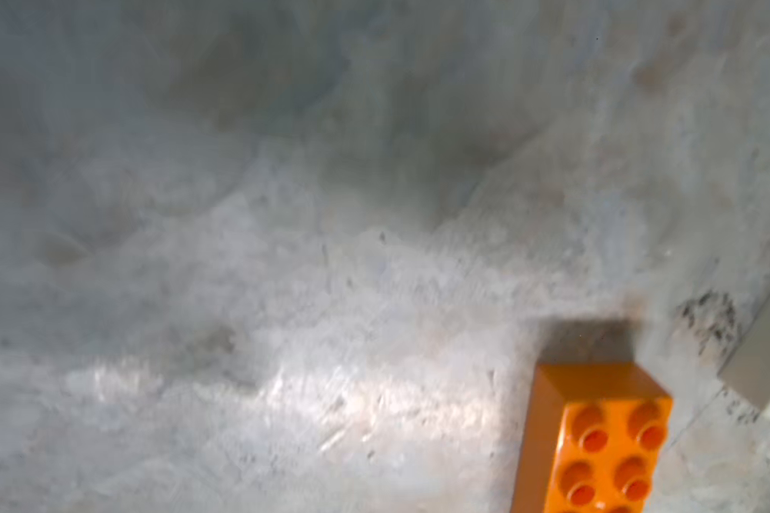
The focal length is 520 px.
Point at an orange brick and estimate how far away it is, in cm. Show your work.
Pixel: (600, 409)
Edges: (518, 469), (649, 494)
Size in pixels = √((649 - 518)² + (494 - 469)²) = 133 px
Actual size ≈ 3.6 cm
Depth = focal length × actual size / size in pixels = 520 × 3.6 / 133 = 14.1 cm
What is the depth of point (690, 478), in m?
0.178
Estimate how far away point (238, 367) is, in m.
0.122
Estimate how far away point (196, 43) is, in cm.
9.6
